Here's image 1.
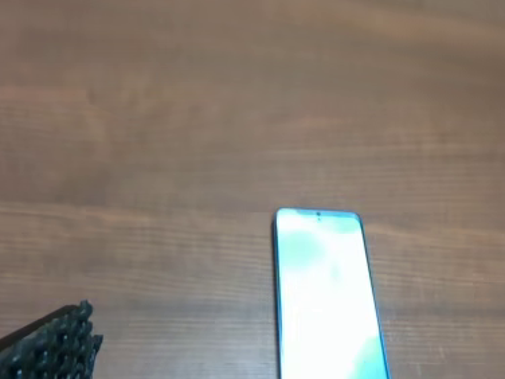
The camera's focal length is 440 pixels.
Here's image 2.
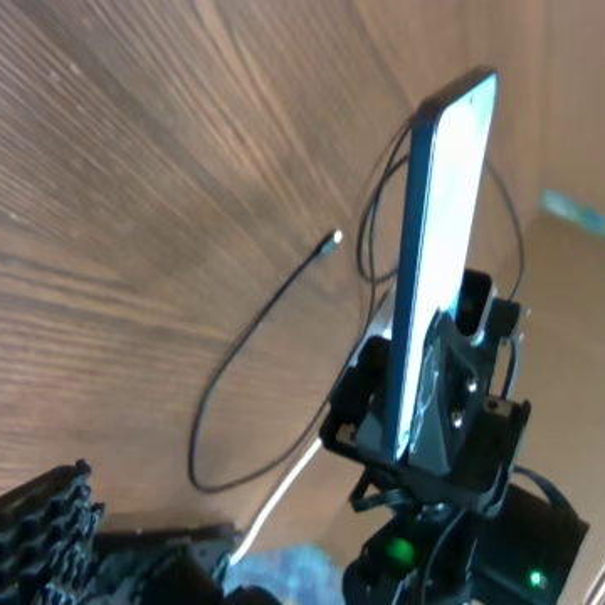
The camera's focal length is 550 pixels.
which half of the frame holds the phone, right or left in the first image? right
